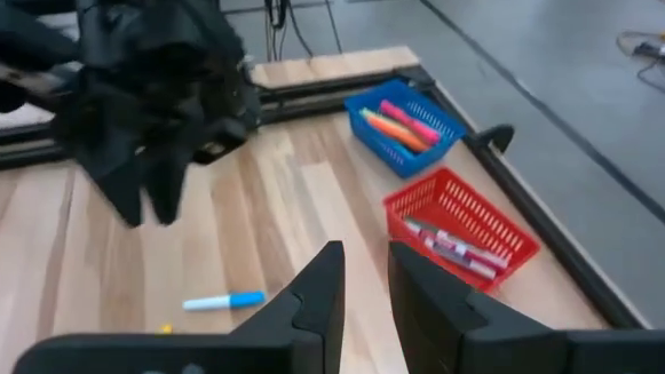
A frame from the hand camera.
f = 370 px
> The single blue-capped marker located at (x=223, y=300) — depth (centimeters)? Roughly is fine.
40 cm
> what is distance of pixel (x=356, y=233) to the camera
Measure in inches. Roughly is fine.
19 in
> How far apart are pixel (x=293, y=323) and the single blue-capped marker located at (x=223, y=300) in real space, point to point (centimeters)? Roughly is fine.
37 cm
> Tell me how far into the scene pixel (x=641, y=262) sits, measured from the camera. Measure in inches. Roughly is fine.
59 in
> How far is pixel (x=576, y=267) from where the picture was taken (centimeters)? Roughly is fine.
45 cm
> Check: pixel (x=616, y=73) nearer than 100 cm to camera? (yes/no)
No
